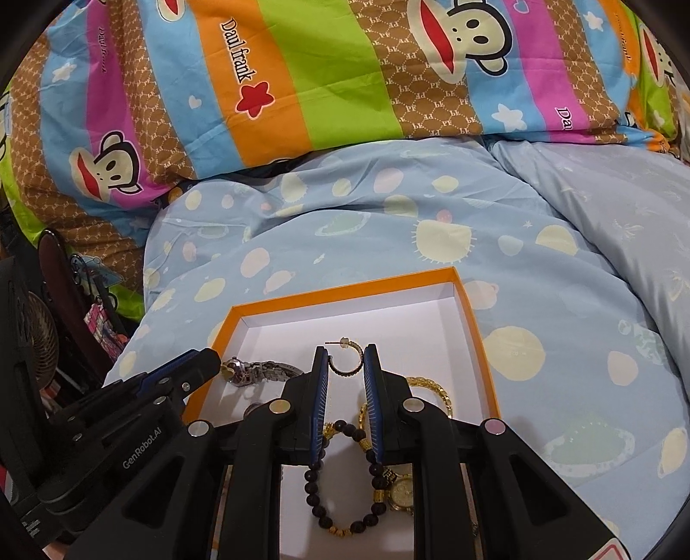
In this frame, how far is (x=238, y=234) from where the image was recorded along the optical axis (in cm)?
47.1

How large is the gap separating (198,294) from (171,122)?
37.2 centimetres

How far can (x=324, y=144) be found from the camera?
1.292 feet

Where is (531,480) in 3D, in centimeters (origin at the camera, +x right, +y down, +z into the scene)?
(4.7, 4.9, 4.2)

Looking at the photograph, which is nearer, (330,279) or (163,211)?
(330,279)

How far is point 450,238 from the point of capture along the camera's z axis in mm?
251

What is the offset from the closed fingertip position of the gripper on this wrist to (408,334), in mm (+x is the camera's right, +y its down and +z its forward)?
(45, -3, 67)

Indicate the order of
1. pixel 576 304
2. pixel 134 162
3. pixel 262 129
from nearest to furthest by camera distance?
1. pixel 576 304
2. pixel 262 129
3. pixel 134 162

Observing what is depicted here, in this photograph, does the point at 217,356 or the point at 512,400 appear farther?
the point at 217,356

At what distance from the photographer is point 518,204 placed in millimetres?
261

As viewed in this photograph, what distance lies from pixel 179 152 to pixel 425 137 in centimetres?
47.8

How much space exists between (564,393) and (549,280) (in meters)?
0.105

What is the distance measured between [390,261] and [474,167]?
0.649 feet

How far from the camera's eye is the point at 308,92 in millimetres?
351

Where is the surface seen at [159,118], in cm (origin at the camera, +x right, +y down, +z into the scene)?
(-38.1, -34.9, 35.9)

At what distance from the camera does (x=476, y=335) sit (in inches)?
5.84

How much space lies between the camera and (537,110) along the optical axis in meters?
0.311

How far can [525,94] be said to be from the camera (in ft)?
1.006

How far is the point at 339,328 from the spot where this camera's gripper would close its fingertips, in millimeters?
93

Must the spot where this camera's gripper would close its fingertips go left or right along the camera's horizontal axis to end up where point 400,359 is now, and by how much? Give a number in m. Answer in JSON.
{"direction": "right", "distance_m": 0.037}

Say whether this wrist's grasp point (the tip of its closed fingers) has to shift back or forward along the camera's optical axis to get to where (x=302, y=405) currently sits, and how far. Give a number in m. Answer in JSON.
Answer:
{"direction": "back", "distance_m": 0.049}

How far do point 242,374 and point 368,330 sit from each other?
11.0 cm

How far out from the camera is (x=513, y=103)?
1.057 feet

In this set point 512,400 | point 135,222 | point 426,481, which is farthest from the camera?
point 135,222

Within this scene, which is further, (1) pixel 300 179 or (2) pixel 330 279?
(1) pixel 300 179

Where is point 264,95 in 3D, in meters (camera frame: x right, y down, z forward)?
(-0.139, -0.328, 0.347)

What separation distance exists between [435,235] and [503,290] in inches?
3.75
